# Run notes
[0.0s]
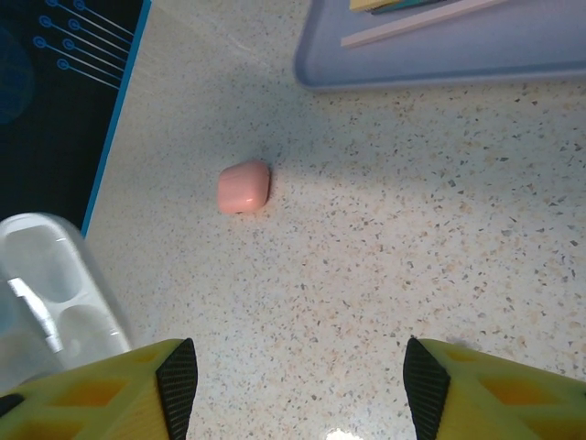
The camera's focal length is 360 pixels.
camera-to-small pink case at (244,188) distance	0.30 m
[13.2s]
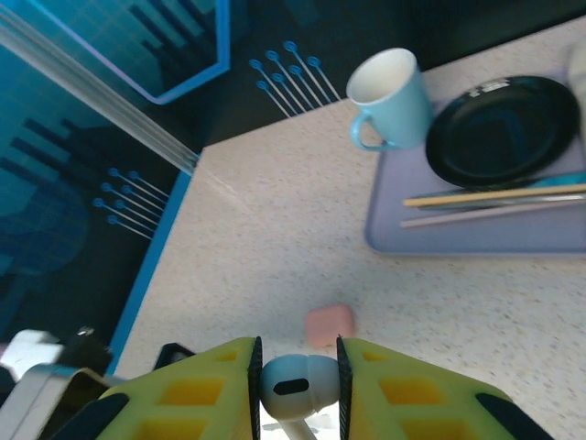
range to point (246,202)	0.64 m
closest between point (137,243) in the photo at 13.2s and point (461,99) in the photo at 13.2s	point (461,99) in the photo at 13.2s
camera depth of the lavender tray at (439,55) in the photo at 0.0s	0.22 m
